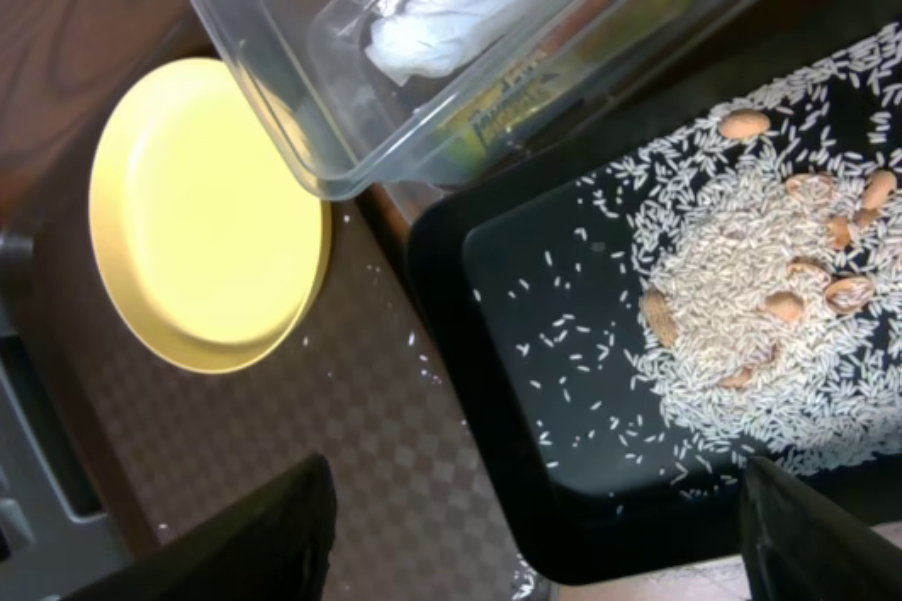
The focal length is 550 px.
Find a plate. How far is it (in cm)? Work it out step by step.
Position in the image: (208, 223)
Endpoints: (114, 111), (281, 340)
Apparent size = sqrt((281 - 114)**2 + (340 - 111)**2) = 283 px
Physical size ~ 17.9 cm
Depth = focal length * physical size / apparent size = 550 * 17.9 / 283 = 34.8 cm
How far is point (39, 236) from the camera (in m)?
0.401
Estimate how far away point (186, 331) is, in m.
0.355
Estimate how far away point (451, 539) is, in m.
0.313
